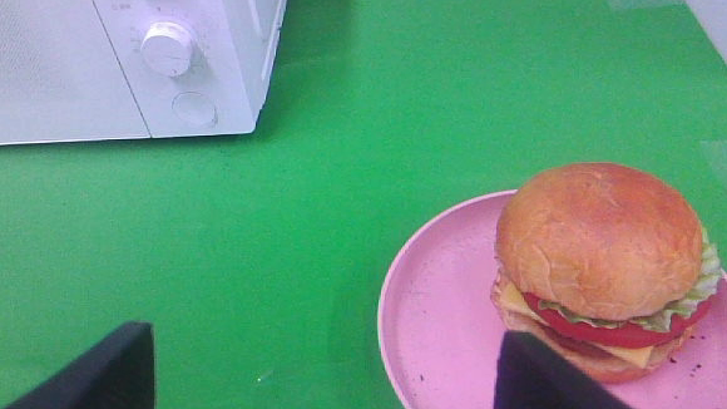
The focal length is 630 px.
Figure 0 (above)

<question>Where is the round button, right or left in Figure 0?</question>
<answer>left</answer>
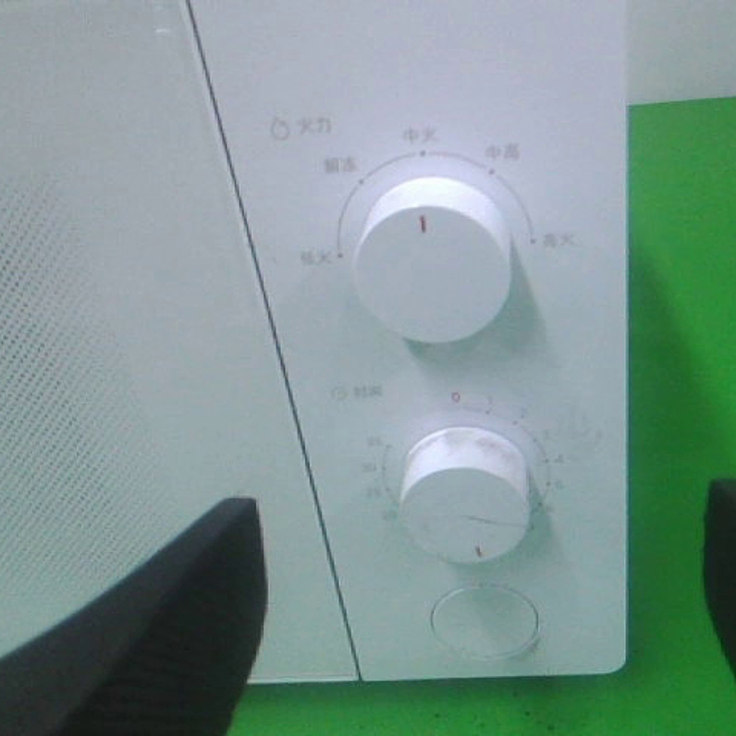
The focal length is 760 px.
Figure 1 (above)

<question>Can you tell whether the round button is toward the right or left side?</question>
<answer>right</answer>
